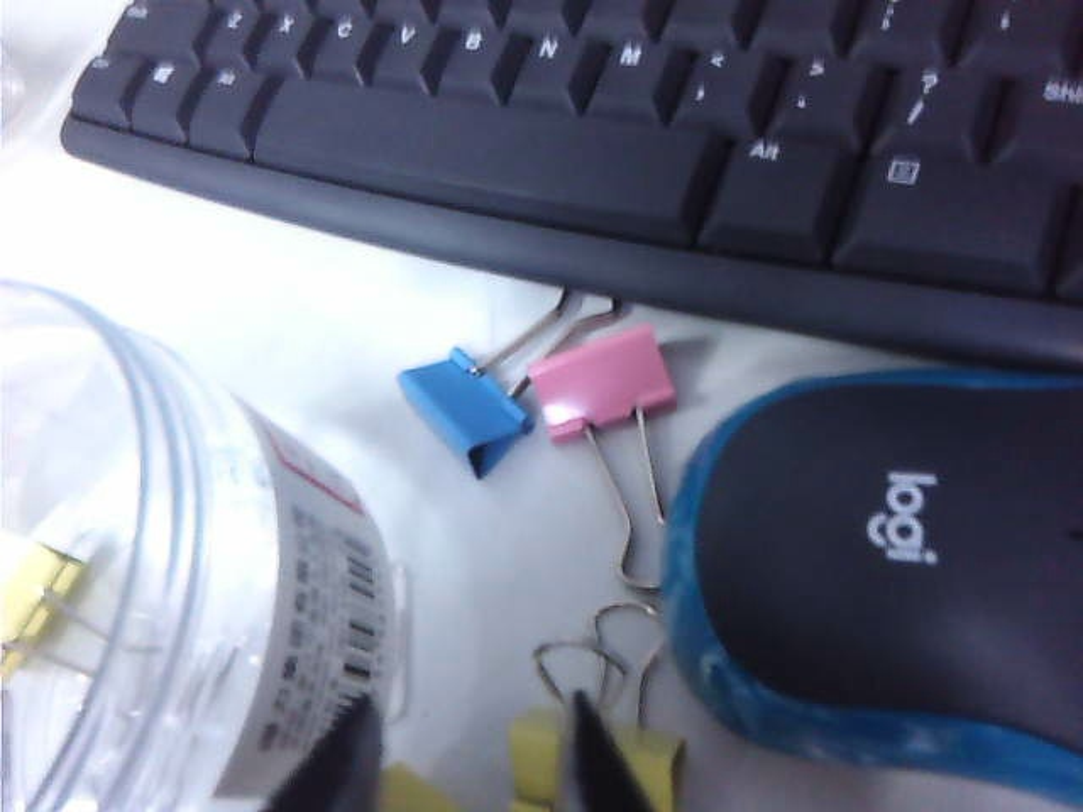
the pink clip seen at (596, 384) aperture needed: 0.016 m
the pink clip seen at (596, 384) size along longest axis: 0.025 m
